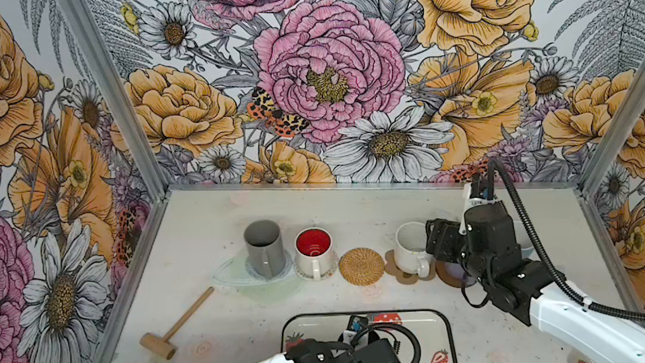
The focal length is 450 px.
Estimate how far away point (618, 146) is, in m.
1.152
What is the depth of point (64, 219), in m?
0.878
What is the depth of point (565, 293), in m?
0.557
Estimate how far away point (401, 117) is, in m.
1.122
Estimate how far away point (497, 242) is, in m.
0.631
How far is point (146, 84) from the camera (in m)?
1.048
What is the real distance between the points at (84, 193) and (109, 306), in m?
0.269
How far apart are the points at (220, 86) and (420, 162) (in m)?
0.548
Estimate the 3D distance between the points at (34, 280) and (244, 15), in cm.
64.4
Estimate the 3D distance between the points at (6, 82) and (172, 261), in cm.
49.1
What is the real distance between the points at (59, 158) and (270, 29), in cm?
48.9
